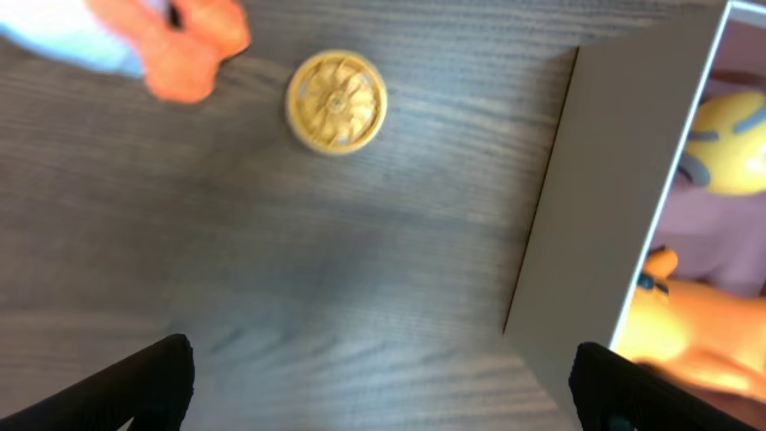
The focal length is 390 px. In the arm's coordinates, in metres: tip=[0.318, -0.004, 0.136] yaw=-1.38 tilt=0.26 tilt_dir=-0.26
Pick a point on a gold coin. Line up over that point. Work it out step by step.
Gold coin: at (336, 101)
Going straight down, the gripper lands at: (355, 220)
Offset right in the image ~ -0.010 m
Offset up in the image ~ 0.068 m
Image right, in the arm's axes = (cos(yaw), sin(yaw)) = (cos(-1.38), sin(-1.38)) = (0.190, -0.982)
Image up, in the arm's axes = (-sin(yaw), cos(yaw)) = (0.982, 0.190)
Move = offset right * image right + offset up * image up = -0.010 * (0.190, -0.982) + 0.068 * (0.982, 0.190) = (0.065, 0.023) m
New position = tip + move = (0.318, -0.004) + (0.065, 0.023) = (0.383, 0.019) m
Distance to move = sqrt(0.065**2 + 0.023**2) = 0.069 m
Lined up to begin with (within 0.02 m)? 0.069 >= 0.02, so no
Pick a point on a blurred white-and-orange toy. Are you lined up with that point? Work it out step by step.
Blurred white-and-orange toy: at (181, 54)
Going straight down, the gripper lands at: (355, 220)
Offset right in the image ~ -0.075 m
Offset up in the image ~ 0.085 m
Image right, in the arm's axes = (cos(yaw), sin(yaw)) = (cos(-1.38), sin(-1.38)) = (0.190, -0.982)
Image up, in the arm's axes = (-sin(yaw), cos(yaw)) = (0.982, 0.190)
Move = offset right * image right + offset up * image up = -0.075 * (0.190, -0.982) + 0.085 * (0.982, 0.190) = (0.069, 0.090) m
New position = tip + move = (0.318, -0.004) + (0.069, 0.090) = (0.387, 0.086) m
Distance to move = sqrt(0.069**2 + 0.090**2) = 0.113 m
Lined up (within 0.02 m)? 0.113 >= 0.02, so no
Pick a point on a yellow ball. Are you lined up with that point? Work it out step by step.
Yellow ball: at (733, 144)
Going straight down, the gripper lands at: (355, 220)
Offset right in the image ~ 0.194 m
Offset up in the image ~ 0.048 m
Image right, in the arm's axes = (cos(yaw), sin(yaw)) = (cos(-1.38), sin(-1.38)) = (0.190, -0.982)
Image up, in the arm's axes = (-sin(yaw), cos(yaw)) = (0.982, 0.190)
Move = offset right * image right + offset up * image up = 0.194 * (0.190, -0.982) + 0.048 * (0.982, 0.190) = (0.084, -0.181) m
New position = tip + move = (0.318, -0.004) + (0.084, -0.181) = (0.402, -0.185) m
Distance to move = sqrt(0.084**2 + (-0.181)**2) = 0.200 m
Lined up (within 0.02 m)? 0.200 >= 0.02, so no
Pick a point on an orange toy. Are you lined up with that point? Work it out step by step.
Orange toy: at (706, 341)
Going straight down, the gripper lands at: (355, 220)
Offset right in the image ~ 0.189 m
Offset up in the image ~ -0.058 m
Image right, in the arm's axes = (cos(yaw), sin(yaw)) = (cos(-1.38), sin(-1.38)) = (0.190, -0.982)
Image up, in the arm's axes = (-sin(yaw), cos(yaw)) = (0.982, 0.190)
Move = offset right * image right + offset up * image up = 0.189 * (0.190, -0.982) + (-0.058) * (0.982, 0.190) = (-0.021, -0.197) m
New position = tip + move = (0.318, -0.004) + (-0.021, -0.197) = (0.297, -0.201) m
Distance to move = sqrt((-0.021)**2 + (-0.197)**2) = 0.198 m
Lined up (within 0.02 m)? 0.198 >= 0.02, so no
